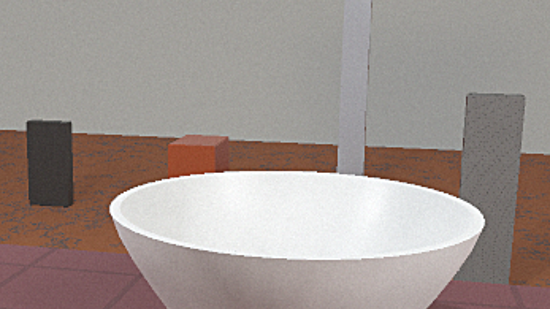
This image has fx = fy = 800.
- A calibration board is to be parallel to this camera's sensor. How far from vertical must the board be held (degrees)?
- 10°
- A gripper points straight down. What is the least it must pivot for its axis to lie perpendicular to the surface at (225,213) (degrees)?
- 61°
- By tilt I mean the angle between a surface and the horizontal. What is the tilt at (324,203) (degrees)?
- 63°
